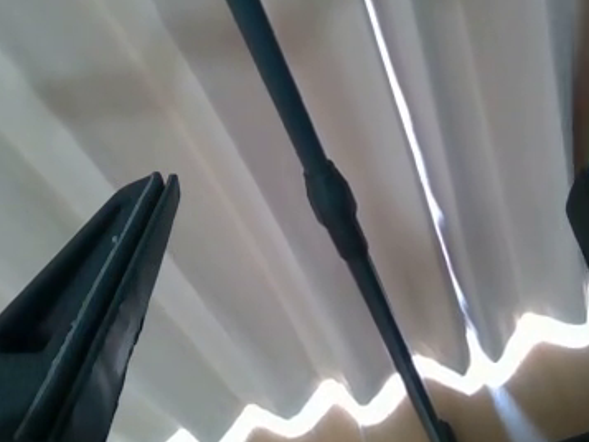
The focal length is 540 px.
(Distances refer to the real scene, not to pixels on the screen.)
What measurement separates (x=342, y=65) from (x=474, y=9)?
156 millimetres

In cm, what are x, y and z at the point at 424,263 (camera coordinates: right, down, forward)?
(20.6, 6.7, 83.3)

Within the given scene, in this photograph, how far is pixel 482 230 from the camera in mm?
782

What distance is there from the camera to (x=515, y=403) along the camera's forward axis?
1016 mm

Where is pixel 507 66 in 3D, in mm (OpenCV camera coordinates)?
(250, -181, 608)

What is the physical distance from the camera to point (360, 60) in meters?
0.61

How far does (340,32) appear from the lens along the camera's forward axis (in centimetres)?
58.6

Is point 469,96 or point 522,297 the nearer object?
point 469,96

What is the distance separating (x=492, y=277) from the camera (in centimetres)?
85.9

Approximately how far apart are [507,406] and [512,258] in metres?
0.36

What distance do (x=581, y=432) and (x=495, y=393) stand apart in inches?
6.53

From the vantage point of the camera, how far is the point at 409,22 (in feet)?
1.89

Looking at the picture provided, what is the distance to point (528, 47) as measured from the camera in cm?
59.1

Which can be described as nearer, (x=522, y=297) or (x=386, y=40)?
(x=386, y=40)

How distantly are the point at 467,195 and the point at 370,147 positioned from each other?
16.3 cm

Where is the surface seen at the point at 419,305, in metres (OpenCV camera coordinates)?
(0.215, 0.145, 0.902)

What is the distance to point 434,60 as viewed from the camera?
60.6cm

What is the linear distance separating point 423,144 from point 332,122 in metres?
0.12

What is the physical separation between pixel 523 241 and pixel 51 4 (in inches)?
27.47

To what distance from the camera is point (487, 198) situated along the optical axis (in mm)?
742
